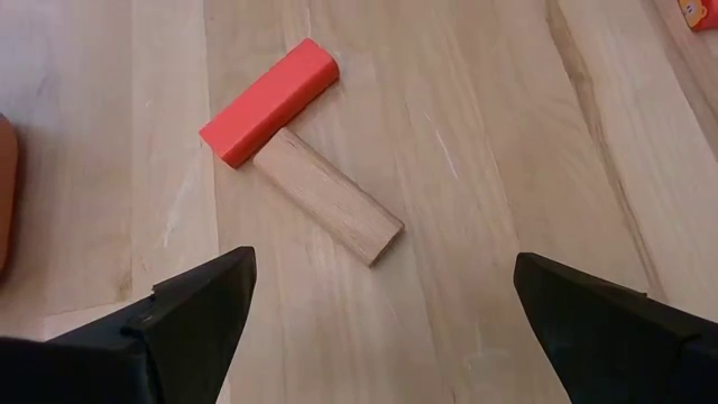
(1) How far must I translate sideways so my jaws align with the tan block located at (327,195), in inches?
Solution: 1.1 left
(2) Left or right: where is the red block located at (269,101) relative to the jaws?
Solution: left
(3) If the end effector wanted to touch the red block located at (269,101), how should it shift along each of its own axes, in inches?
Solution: 2.3 left, 1.7 up, 3.8 forward
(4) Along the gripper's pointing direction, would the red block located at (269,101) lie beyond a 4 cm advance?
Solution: yes
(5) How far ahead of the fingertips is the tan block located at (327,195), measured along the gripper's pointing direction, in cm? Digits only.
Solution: 6.9
